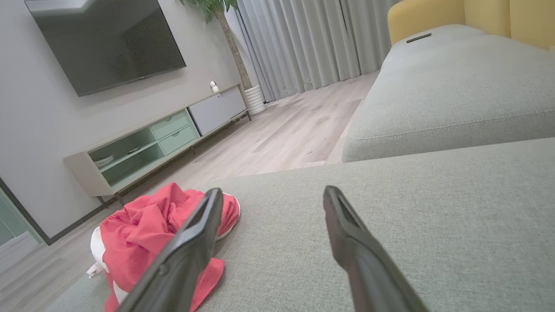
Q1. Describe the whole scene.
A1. The view is tilted and shows a living room with a grey upholstered sofa in the foreground and two dark gripper fingers over it. A crumpled red and white cloth lies on the sofa. Beyond it are a wall-mounted screen, a low cabinet, a potted plant and grey curtains on a pale wood-look floor.

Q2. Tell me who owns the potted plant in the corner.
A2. The photo can't show who owns it.

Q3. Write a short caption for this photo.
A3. A robot gripper reaches over a grey sofa with a crumpled red and white cloth on it in a living room.

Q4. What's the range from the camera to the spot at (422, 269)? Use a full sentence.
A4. The spot at (422, 269) is at a depth of 0.20 m.

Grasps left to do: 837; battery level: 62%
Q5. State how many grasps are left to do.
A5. There are 837 grasps left to do.

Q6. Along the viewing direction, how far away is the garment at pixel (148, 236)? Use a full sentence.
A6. As far as I can tell, the garment at pixel (148, 236) is 0.27 m from the camera.

